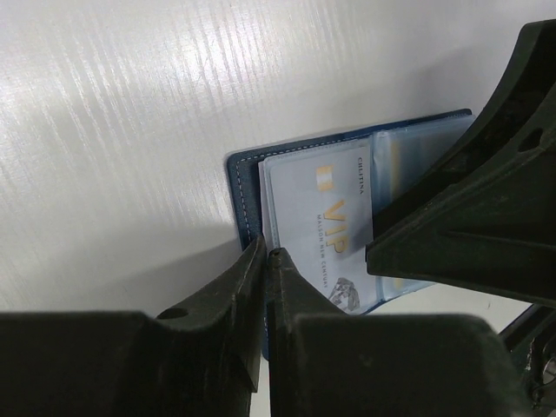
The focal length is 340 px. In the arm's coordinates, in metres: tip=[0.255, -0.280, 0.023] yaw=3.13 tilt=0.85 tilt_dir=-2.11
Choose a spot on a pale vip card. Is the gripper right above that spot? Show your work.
Pale vip card: pixel (319, 187)
Where the gripper would land: (265, 255)
Offset right in the image ≈ 0.028 m
Offset up in the image ≈ 0.028 m
Image right, in the arm's axes = (cos(yaw), sin(yaw)) = (cos(3.13), sin(3.13)) = (-1.000, 0.012)
Image up, in the arm's axes = (-sin(yaw), cos(yaw)) = (-0.012, -1.000)
Move = offset right × image right + offset up × image up = 0.028 × (-1.000, 0.012) + 0.028 × (-0.012, -1.000) = (-0.028, -0.028) m
New position = tip + move = (0.255, -0.280) + (-0.028, -0.028) = (0.227, -0.308) m
Distance to move = √((-0.028)² + (-0.028)²) = 0.040 m
Lined up (within 0.02 m)? 0.040 ≥ 0.02, so no
